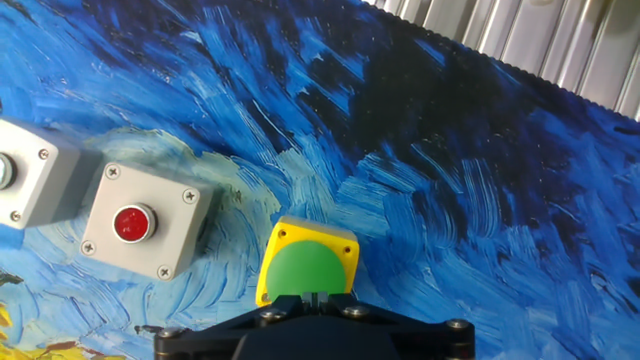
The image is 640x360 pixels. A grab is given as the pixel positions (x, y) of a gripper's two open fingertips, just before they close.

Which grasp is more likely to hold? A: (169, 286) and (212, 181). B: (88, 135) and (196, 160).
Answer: A

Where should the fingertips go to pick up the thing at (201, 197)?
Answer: [[125, 271], [168, 167]]

